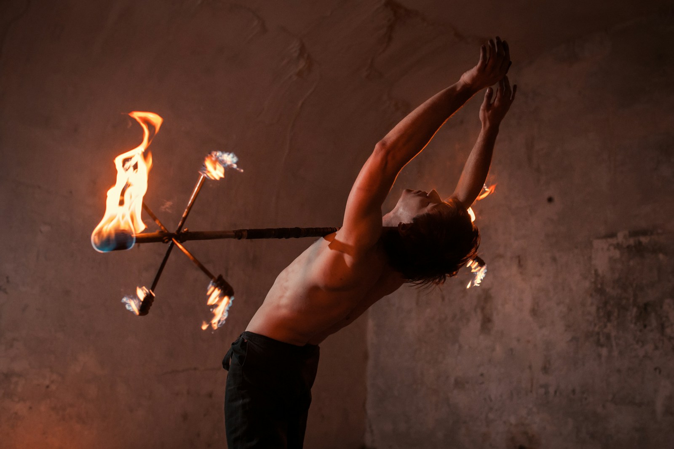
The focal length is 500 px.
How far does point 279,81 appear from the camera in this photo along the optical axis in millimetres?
3385

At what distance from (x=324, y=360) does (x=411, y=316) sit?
0.82 meters

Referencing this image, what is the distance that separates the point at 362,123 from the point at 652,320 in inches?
96.5

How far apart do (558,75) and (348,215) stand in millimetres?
2816

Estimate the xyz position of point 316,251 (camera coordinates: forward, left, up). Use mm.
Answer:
(1803, 75, -95)

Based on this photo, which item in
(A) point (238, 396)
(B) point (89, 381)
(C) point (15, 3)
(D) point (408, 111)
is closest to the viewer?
(A) point (238, 396)

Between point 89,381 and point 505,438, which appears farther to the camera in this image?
point 505,438

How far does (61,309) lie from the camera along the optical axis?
2727mm

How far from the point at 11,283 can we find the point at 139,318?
73 cm

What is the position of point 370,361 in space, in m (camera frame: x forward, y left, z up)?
(4.43, -0.29, -1.21)

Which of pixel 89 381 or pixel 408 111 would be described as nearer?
pixel 89 381

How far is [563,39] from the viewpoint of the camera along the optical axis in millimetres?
3621

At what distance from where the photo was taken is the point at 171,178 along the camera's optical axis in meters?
3.20

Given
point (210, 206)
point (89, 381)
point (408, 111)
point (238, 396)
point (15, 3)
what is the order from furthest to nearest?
point (408, 111) → point (210, 206) → point (89, 381) → point (15, 3) → point (238, 396)

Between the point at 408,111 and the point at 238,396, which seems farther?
the point at 408,111

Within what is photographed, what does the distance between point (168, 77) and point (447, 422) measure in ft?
10.2

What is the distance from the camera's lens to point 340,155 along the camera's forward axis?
416 centimetres

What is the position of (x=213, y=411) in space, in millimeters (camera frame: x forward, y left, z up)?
(3377, 833, -1260)

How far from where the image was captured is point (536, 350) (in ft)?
11.3

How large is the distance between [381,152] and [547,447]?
2.76m

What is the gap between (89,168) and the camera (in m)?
2.84

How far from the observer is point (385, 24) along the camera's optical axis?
3324 millimetres

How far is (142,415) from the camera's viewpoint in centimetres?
301
